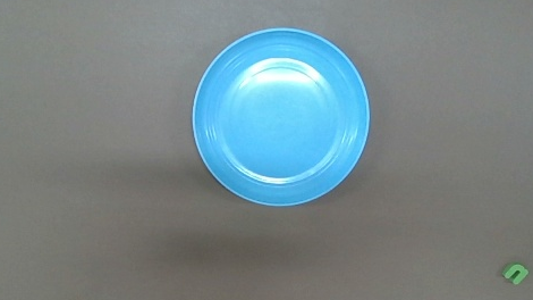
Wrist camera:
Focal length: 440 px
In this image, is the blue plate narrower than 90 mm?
No

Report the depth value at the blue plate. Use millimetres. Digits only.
509

